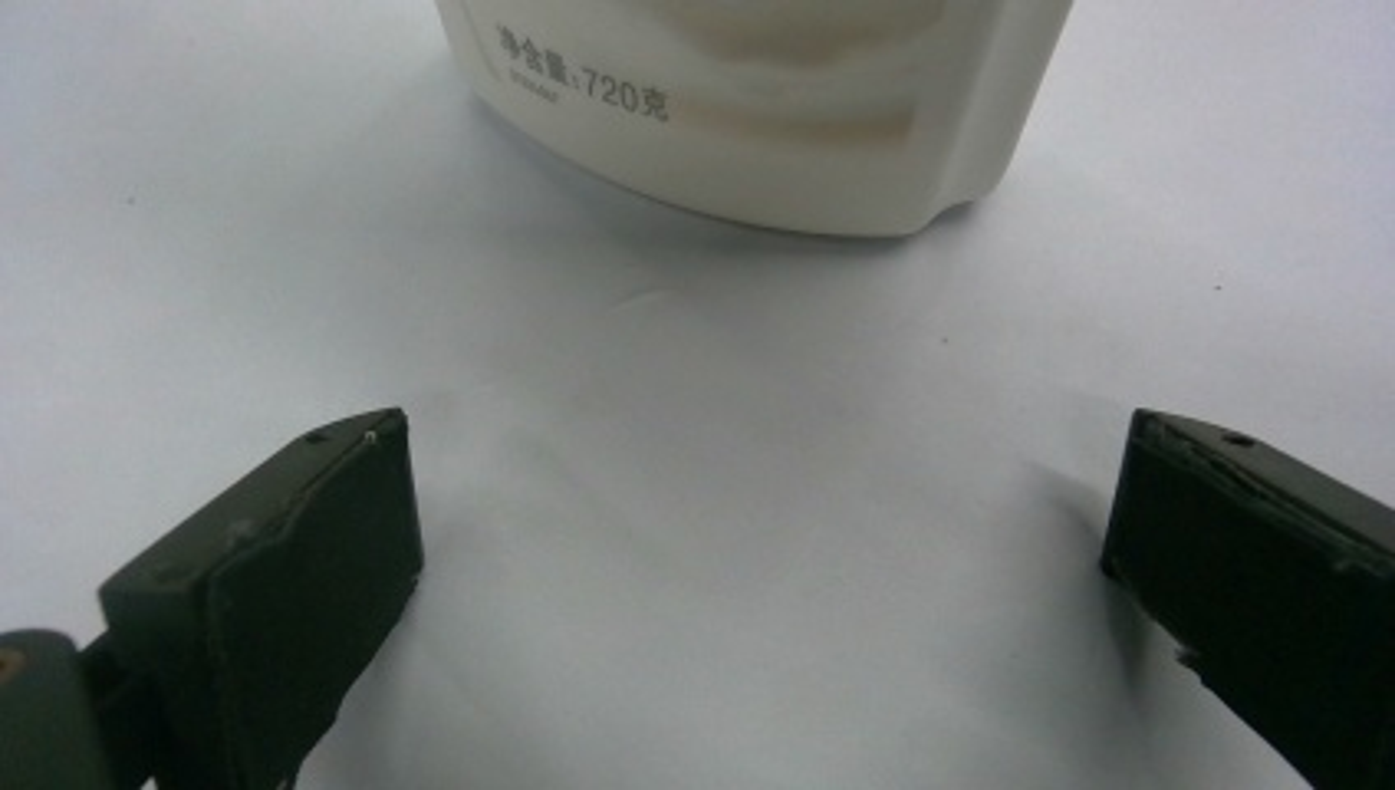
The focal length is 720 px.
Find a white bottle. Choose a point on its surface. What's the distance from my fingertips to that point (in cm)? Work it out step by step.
Where the fingertips would meet: at (752, 436), depth ≈ 11.2 cm
White bottle: at (820, 116), depth ≈ 9.4 cm
Forward = object depth − fingertip depth = 9.4 − 11.2 = -1.8 cm
Right of the fingertips ≈ 0.8 cm
Down from the fingertips ≈ -4.3 cm
Distance = √(forward² + right² + down²) = √((-1.8)² + 0.8² + (-4.3)²) = 4.7 cm
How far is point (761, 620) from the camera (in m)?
0.094
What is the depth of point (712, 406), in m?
0.107
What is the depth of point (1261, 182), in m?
0.125
